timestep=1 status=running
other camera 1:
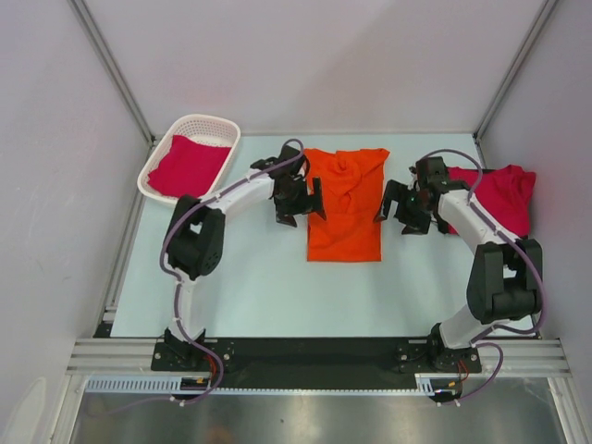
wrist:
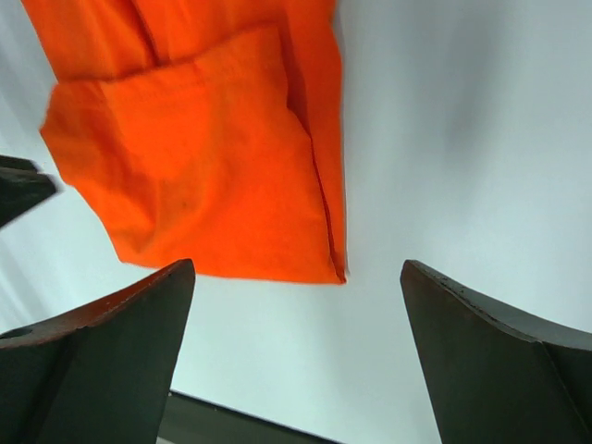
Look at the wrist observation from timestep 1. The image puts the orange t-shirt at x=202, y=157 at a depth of 22.5 centimetres.
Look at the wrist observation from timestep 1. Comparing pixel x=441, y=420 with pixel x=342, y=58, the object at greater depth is pixel x=342, y=58.
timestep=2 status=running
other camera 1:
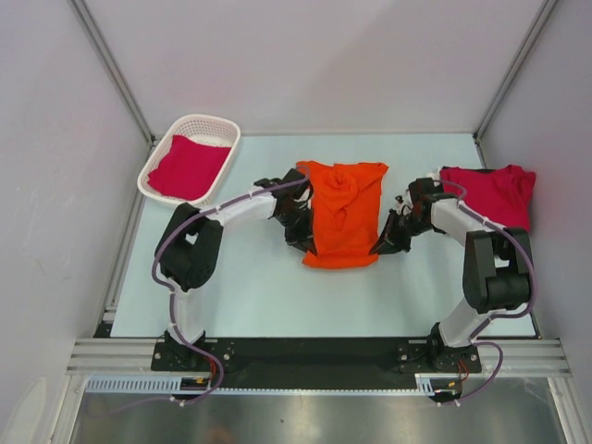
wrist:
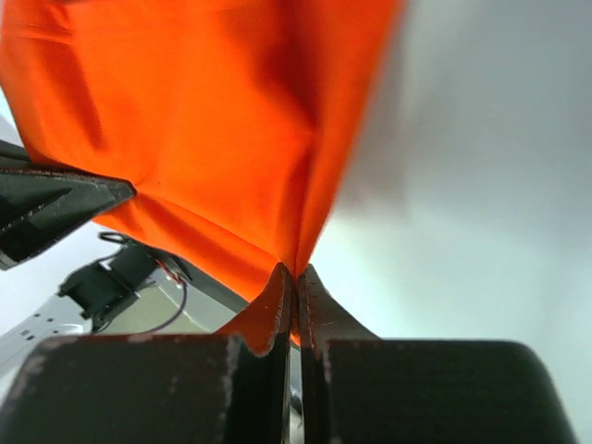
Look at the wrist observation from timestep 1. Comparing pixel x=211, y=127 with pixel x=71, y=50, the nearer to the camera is pixel x=211, y=127.
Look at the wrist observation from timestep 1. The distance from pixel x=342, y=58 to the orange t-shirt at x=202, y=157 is 10.1 centimetres.
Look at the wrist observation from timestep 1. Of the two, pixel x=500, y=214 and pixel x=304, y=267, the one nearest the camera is pixel x=500, y=214.
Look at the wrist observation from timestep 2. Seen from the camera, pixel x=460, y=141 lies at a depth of 12.1 centimetres.
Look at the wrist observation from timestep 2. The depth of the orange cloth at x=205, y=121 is 17.4 centimetres.
